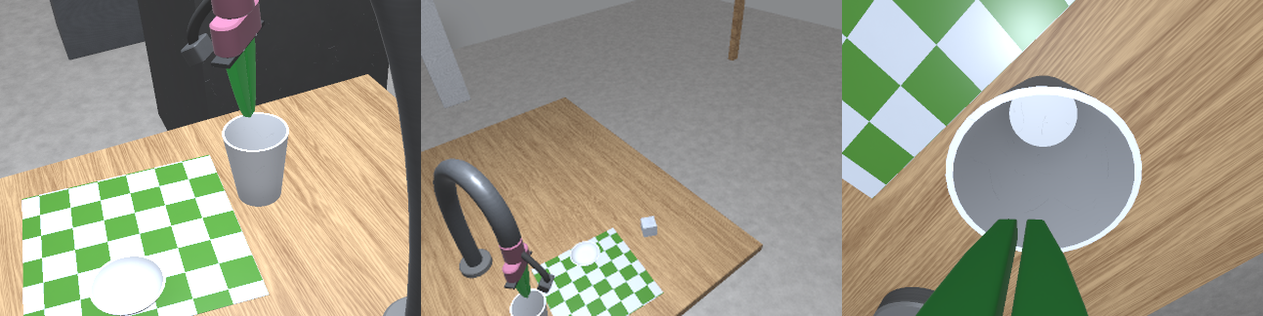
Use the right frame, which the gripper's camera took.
how far is pixel [988, 108] from the cup at [1044, 163] in real life
[centimetres] Roughly is fine. Digits only.
Answer: 10
Please compute the straight-line distance between pixel [1192, 100] and pixel [1000, 43]. [centimetres] Roughly is fine. Digits only.
Answer: 15
Depth estimate for the cup at [1044, 163], please. [centimetres] Roughly is fine. Digits only.
Answer: 19
What's the distance from my viewpoint to pixel [862, 125] (centimetres)? Roughly is fine. Digits only.
Answer: 20
Depth to pixel [848, 6], please. [centimetres] Roughly is fine. Digits only.
Answer: 16
I want to know how far pixel [1242, 11] is from the camera. [centimetres] Roughly is fine. Digits only.
Answer: 17
depth of pixel [1192, 100]
[centimetres] Roughly is fine. Digits only.
Answer: 20
